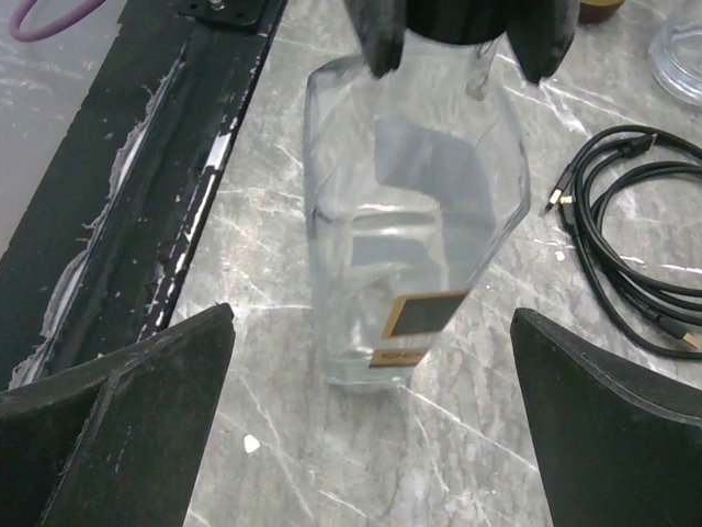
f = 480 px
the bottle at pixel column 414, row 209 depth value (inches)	5.3
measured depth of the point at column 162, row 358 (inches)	4.3
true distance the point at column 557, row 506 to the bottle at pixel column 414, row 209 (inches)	3.2
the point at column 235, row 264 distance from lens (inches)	13.2
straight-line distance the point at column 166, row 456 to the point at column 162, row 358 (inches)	0.9
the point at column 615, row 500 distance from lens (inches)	3.1
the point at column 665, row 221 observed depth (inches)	13.6
